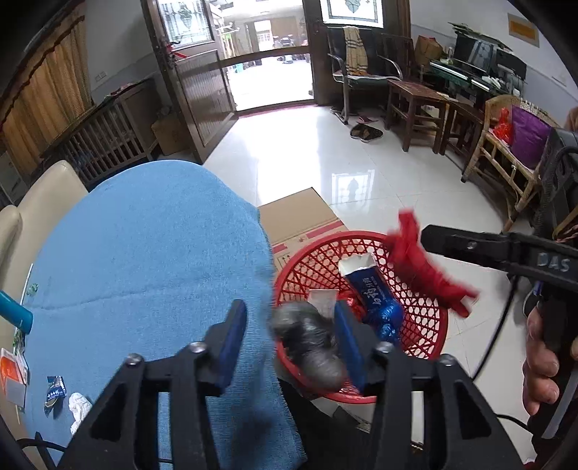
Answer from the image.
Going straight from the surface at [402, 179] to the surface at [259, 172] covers 94 centimeters.
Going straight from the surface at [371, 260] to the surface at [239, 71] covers 260 centimeters.
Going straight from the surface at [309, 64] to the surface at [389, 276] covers 260 centimeters.
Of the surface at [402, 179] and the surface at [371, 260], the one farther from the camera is the surface at [402, 179].
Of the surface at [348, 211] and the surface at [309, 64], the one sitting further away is the surface at [309, 64].
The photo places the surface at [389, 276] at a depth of 36 centimeters.
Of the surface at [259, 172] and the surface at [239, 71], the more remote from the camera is the surface at [239, 71].
